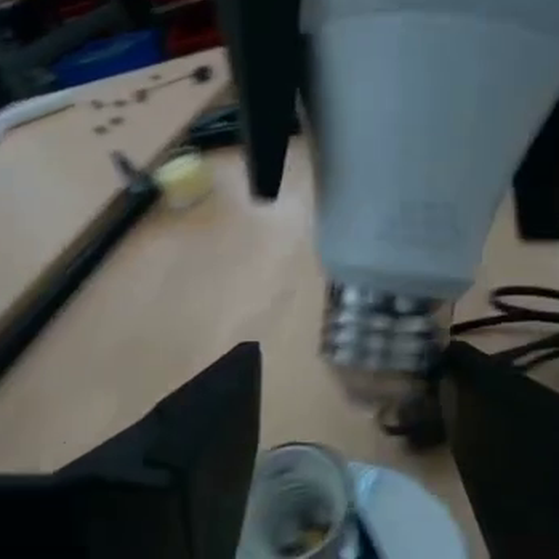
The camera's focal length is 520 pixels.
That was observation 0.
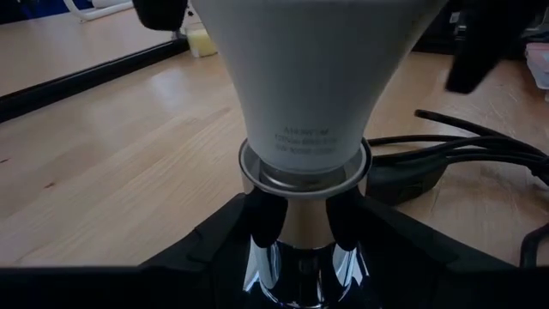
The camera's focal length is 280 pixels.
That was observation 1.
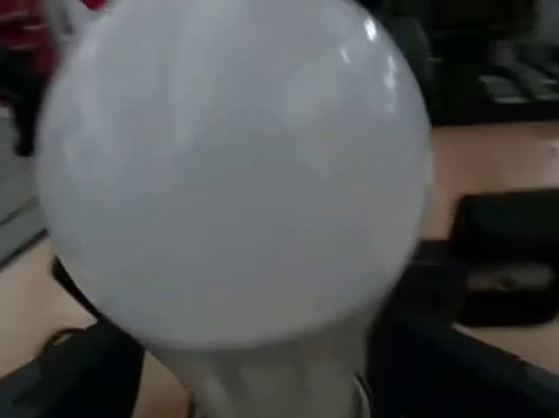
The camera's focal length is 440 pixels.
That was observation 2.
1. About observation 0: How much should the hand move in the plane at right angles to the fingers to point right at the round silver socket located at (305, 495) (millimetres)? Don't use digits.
Left eight millimetres / down eighty-three millimetres.
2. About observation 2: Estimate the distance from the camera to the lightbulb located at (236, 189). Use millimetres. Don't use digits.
Fifty-six millimetres.
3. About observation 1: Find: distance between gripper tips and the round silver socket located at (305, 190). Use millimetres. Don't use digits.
Thirty-three millimetres.
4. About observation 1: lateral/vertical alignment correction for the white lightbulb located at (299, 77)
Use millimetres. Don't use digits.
Left six millimetres / up fifty-one millimetres.
